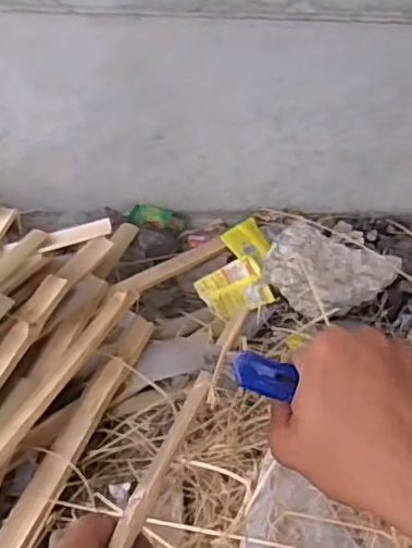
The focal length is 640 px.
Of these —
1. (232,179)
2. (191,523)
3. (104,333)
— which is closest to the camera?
(191,523)

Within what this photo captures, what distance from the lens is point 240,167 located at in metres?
1.232

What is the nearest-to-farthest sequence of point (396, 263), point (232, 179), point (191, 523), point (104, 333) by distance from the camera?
point (191, 523) → point (104, 333) → point (396, 263) → point (232, 179)

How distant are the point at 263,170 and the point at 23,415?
0.644 meters

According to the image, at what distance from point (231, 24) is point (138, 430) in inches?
26.02

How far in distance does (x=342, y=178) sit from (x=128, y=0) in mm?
512

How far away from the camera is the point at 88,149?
3.937 feet

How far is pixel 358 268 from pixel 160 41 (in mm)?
511

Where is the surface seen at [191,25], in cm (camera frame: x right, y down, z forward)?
(-2.2, -40.3, 105.4)

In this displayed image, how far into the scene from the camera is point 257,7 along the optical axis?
103.1 cm

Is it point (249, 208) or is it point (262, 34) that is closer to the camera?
point (262, 34)

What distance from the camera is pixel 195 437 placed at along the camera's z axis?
0.939 metres

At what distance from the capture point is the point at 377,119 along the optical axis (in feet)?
3.795

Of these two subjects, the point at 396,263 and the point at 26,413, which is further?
the point at 396,263

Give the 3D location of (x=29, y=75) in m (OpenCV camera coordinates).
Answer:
(-0.296, -0.334, 1.107)

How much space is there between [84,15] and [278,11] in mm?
311

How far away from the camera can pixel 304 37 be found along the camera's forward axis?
107.0 cm

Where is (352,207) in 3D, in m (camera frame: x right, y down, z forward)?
(0.297, -0.135, 1.290)

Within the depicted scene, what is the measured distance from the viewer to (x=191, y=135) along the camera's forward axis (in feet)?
3.894

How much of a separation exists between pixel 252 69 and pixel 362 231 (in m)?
0.382

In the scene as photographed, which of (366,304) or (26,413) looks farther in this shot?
(366,304)

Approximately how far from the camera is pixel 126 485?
34.52 inches

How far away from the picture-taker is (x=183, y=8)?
1027 millimetres
